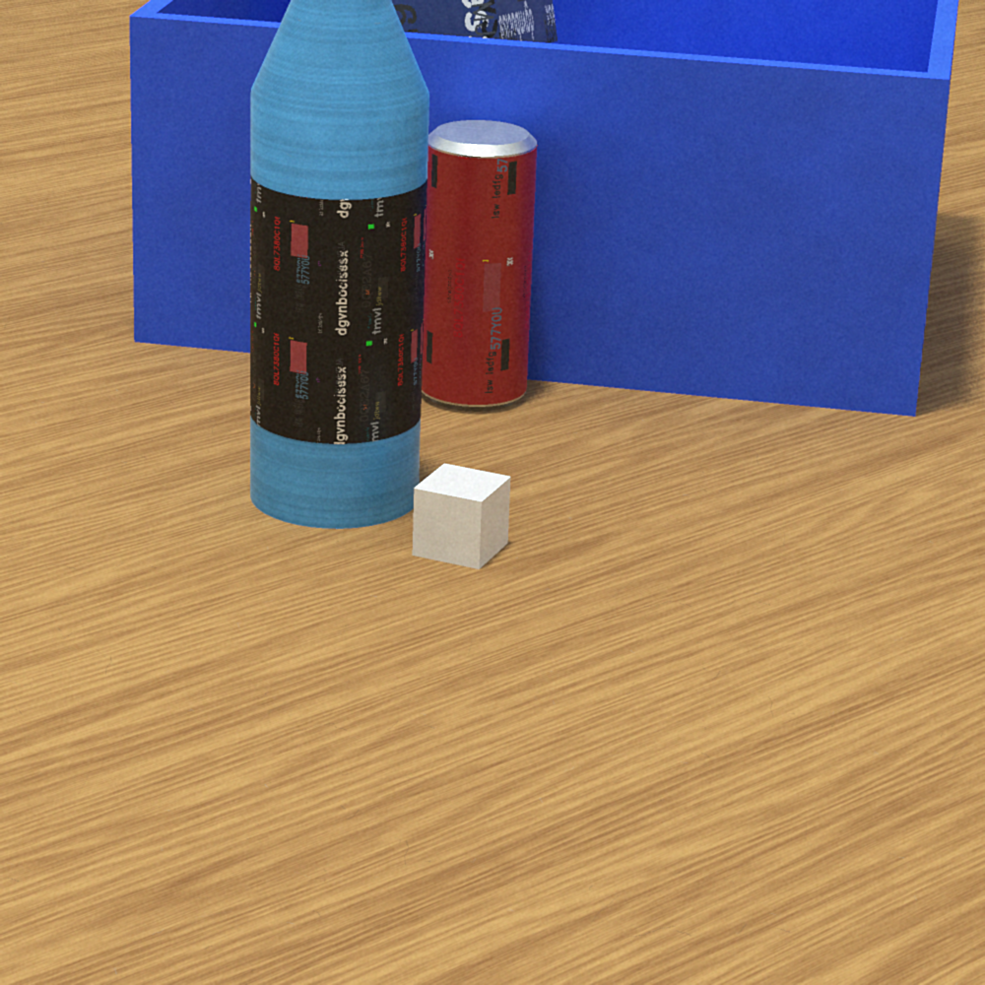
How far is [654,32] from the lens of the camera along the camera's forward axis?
161.9 cm

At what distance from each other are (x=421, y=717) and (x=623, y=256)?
38.3cm

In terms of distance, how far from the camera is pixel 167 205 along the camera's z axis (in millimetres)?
1402

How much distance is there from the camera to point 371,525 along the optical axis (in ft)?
4.017

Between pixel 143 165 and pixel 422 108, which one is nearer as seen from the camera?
pixel 422 108

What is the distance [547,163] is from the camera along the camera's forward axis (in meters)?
1.358

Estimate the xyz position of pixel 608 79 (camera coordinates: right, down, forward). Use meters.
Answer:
(0.056, -0.199, 1.337)

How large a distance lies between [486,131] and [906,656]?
1.179 feet

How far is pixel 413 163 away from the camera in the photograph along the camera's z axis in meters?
1.174

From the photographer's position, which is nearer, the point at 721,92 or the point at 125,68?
the point at 721,92

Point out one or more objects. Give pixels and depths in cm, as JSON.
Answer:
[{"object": "block", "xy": [461, 515], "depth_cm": 118.0}]

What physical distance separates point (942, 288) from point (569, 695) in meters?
0.567

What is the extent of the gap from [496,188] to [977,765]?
1.343 feet

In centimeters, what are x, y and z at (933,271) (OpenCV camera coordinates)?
(25.2, -12.6, 159.0)

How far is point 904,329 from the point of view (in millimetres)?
1358

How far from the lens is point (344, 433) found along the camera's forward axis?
47.36 inches

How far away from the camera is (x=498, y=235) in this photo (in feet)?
4.335

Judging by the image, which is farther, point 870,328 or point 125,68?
point 125,68
